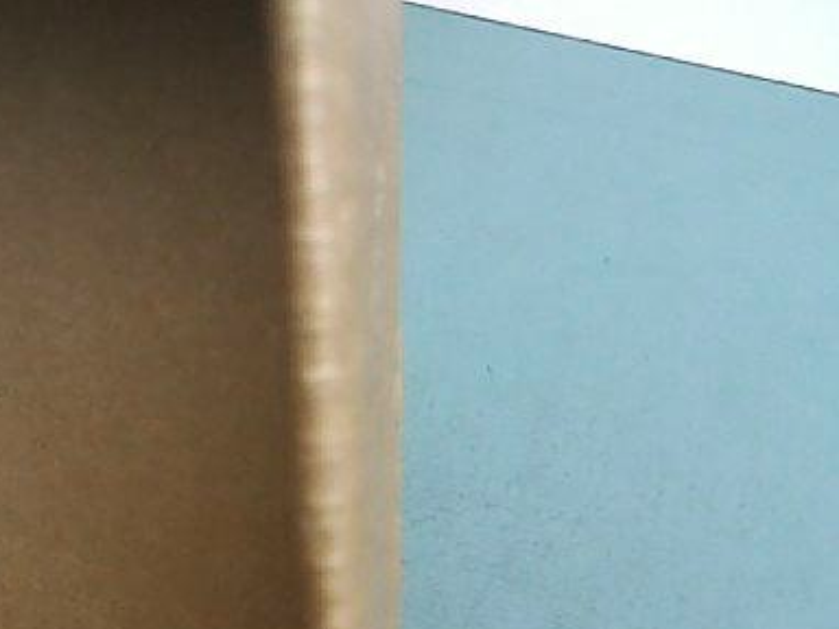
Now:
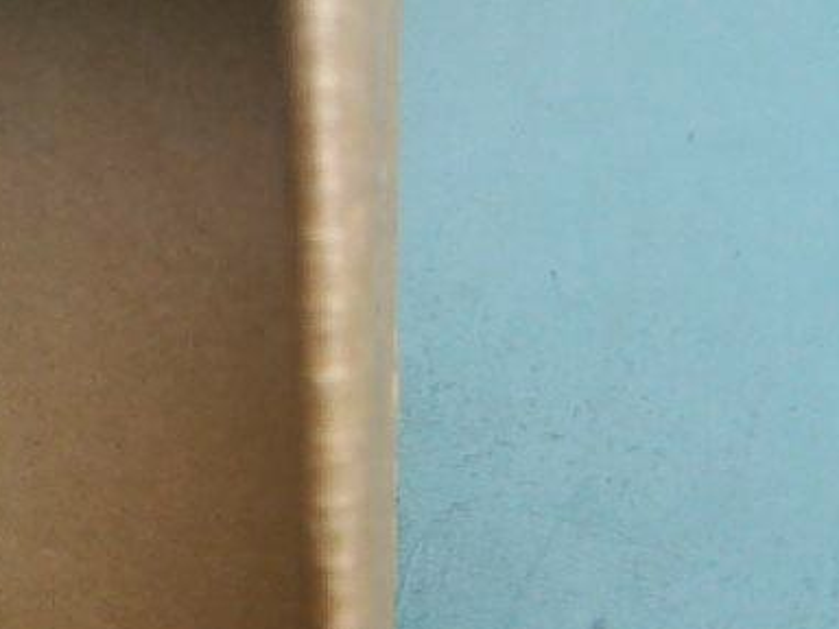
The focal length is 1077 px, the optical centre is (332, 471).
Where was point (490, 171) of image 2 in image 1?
[437, 283]
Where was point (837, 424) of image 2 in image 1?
[730, 502]
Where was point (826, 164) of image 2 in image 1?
[720, 287]
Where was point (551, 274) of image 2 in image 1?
[488, 369]
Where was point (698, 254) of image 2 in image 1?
[612, 357]
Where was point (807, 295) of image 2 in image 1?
[704, 394]
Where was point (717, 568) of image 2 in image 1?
[628, 621]
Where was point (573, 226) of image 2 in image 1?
[507, 330]
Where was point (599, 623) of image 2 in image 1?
out of view
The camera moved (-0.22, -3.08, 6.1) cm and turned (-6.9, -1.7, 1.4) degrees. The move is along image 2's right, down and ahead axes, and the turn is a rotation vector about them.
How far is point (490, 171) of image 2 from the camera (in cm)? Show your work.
In image 1: (437, 283)
Lens distortion: small
Without the rotation = (437, 283) rotated by (6.9, 1.7, -1.4) degrees = (467, 142)
Parallax in y = 142 - 171 = -29 px
Pixels from centre = 142 - 471 = -329 px
Depth = (focal length · move down - pixels from centre · move ahead) / parallax = (1077 · (-3.08) - (-329) · 6.1) / (-29) = (-3317.16 - (-2006.9)) / (-29) = -1310.26 / (-29) = 45.2 cm
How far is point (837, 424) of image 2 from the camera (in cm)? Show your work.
In image 1: (730, 502)
Lens distortion: small
Without the rotation = (730, 502) rotated by (6.9, 1.7, -1.4) degrees = (768, 361)
Parallax in x = 768 - 837 = -69 px
Pixels from centre = 768 - 332 = 436 px
Depth = (focal length · move right - pixels from centre · move ahead) / parallax = (1077 · (-0.22) - 436 · 6.1) / (-69) = (-236.94 - 2659.6) / (-69) = -2896.54 / (-69) = 42.0 cm
